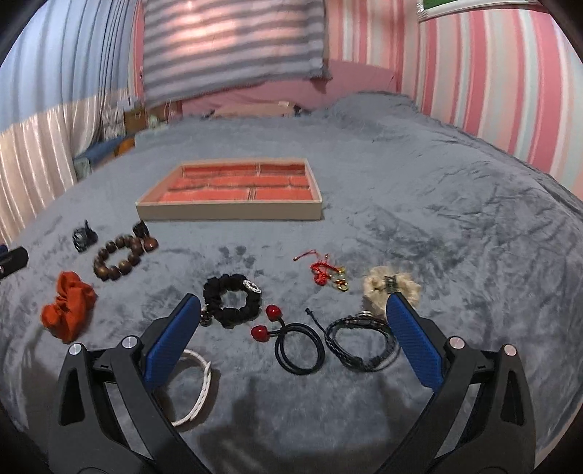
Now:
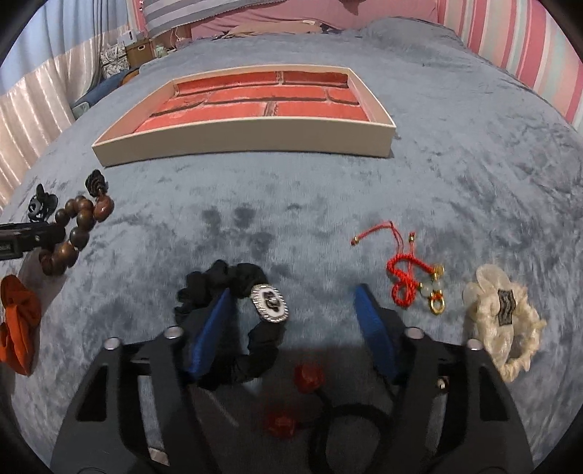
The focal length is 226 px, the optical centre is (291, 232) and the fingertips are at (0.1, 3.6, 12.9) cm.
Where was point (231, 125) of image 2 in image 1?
[228, 205]
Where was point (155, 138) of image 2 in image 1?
[181, 208]
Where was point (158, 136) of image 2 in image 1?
[183, 208]
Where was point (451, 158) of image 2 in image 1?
[364, 214]
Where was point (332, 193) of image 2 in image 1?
[285, 239]
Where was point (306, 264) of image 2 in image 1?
[271, 269]
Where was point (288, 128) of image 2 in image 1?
[262, 207]
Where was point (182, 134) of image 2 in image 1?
[198, 207]
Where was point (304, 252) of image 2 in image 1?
[271, 264]
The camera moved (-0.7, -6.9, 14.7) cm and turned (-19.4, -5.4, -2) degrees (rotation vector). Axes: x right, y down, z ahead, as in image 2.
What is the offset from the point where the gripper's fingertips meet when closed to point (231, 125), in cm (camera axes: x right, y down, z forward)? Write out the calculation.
Match in image 1: (228, 205)
Lens distortion: too large to triangulate
Depth by eye ≈ 17.2 cm
Right of the camera ≈ -5.1 cm
Down from the camera ≈ -9.0 cm
From the fingertips = (right, down, depth) - fingertips = (-5.1, -9.0, 17.2) - (0.1, 3.6, 12.9) = (-5.2, -12.6, 4.3) cm
Between the fingers? no
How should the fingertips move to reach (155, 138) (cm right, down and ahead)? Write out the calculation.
Match in image 1: (181, 208)
Lens distortion: too large to triangulate
Depth by eye ≈ 17.7 cm
Right of the camera ≈ -13.3 cm
Down from the camera ≈ -9.1 cm
From the fingertips = (right, down, depth) - fingertips = (-13.3, -9.1, 17.7) - (0.1, 3.6, 12.9) = (-13.4, -12.7, 4.8) cm
Between the fingers? no
